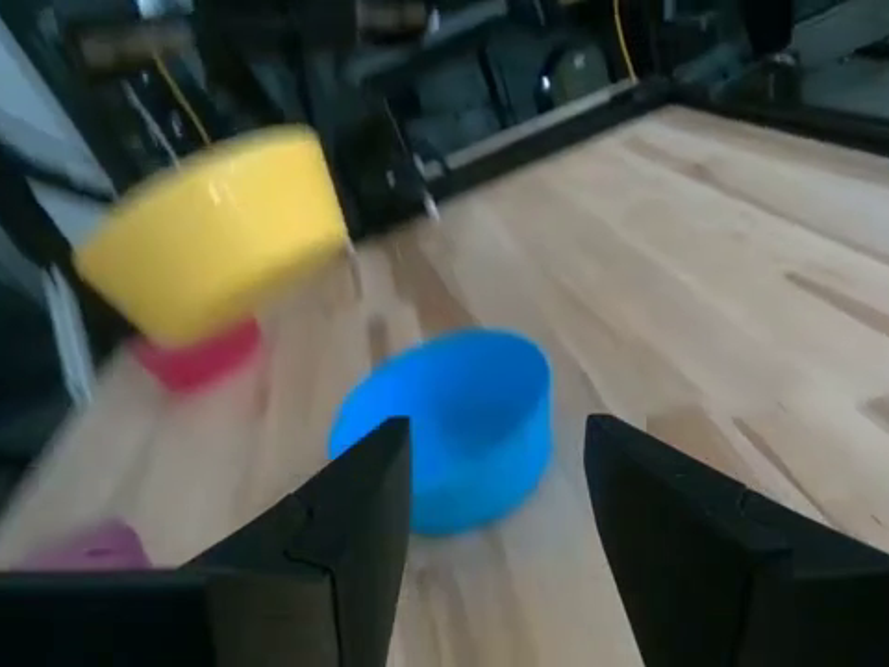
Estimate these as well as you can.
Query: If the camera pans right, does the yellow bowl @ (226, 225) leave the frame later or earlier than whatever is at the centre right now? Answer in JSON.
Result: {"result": "earlier"}
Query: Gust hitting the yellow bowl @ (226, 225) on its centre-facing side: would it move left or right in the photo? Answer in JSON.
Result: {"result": "left"}
